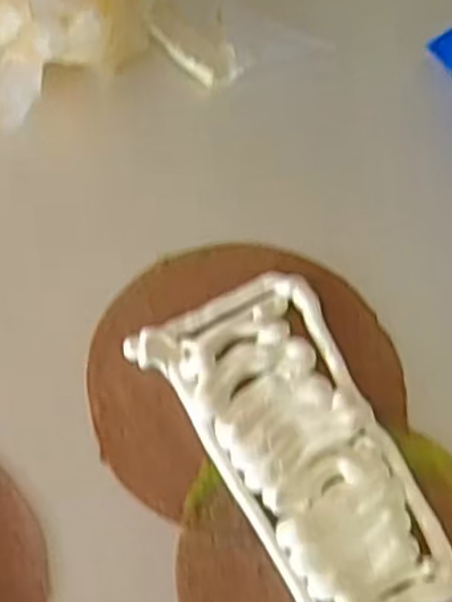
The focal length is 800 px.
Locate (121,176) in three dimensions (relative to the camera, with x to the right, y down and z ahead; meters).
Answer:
(-0.083, -0.097, 0.638)

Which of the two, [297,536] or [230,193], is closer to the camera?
[297,536]

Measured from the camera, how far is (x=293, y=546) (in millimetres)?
481

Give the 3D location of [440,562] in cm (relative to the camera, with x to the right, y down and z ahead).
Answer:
(13.2, 16.2, 48.6)

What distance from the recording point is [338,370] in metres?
0.538

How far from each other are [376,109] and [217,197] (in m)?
0.134

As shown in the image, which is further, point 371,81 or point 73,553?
point 371,81

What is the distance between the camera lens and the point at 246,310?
1.804ft

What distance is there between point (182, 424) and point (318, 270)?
14.7 centimetres

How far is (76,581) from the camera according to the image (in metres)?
0.468

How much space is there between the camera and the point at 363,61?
2.098ft

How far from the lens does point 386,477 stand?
1.655 feet

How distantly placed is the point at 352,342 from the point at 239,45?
255 millimetres

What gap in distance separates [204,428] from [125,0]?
31.8 centimetres

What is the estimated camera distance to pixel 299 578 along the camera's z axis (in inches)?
18.69

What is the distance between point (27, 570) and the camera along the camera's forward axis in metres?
0.468

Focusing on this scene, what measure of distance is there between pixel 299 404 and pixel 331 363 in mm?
41

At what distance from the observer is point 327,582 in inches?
18.40

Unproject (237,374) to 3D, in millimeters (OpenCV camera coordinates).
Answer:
(7, 49, 527)

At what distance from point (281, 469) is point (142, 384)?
4.22 inches
